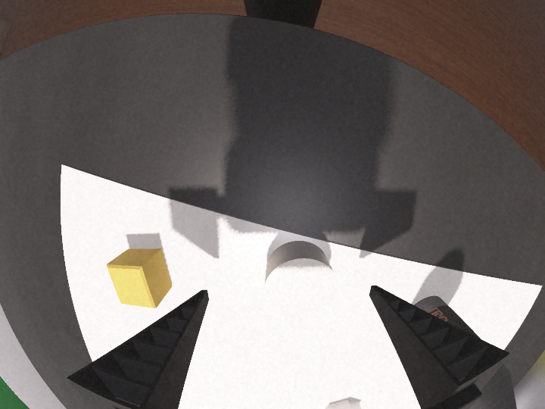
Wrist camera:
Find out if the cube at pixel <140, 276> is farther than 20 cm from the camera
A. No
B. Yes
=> A
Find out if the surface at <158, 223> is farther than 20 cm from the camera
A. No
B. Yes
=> A
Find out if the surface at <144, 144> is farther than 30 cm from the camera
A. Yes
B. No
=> B
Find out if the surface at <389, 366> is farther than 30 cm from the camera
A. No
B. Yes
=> A
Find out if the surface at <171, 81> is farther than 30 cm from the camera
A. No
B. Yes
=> A
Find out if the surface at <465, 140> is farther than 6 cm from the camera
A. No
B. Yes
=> B
